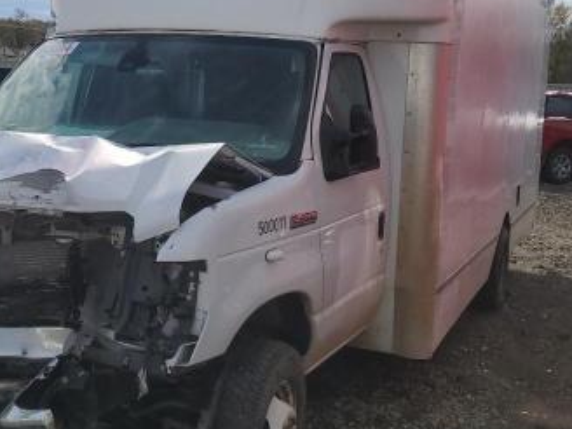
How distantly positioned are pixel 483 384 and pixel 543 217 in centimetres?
911

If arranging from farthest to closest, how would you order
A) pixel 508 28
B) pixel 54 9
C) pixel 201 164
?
1. pixel 508 28
2. pixel 54 9
3. pixel 201 164

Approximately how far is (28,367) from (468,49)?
354 cm

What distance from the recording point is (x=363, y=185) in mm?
4860

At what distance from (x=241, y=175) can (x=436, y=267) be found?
183 cm

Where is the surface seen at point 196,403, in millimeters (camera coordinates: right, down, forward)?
(-375, 786, 3699)

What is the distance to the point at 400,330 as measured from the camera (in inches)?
212

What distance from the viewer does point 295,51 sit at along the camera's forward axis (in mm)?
4645

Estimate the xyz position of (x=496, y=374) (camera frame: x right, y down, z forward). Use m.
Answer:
(1.49, 1.13, 6.51)

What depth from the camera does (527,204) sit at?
1021cm

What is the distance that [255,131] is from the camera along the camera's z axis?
440cm

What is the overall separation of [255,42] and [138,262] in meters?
1.66

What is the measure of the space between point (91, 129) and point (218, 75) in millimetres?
722

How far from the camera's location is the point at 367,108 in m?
4.97

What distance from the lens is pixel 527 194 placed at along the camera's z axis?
10101 mm

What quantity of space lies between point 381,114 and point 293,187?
1261 mm

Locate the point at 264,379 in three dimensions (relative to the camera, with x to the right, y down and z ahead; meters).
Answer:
(-0.09, 0.70, 3.79)

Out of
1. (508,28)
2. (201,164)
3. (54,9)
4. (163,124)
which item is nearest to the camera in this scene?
(201,164)

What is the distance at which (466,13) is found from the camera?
18.1 ft

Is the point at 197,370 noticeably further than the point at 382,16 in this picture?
No

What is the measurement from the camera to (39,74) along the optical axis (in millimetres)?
4948

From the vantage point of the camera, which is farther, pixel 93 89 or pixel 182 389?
pixel 93 89

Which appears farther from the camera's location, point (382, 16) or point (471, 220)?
point (471, 220)
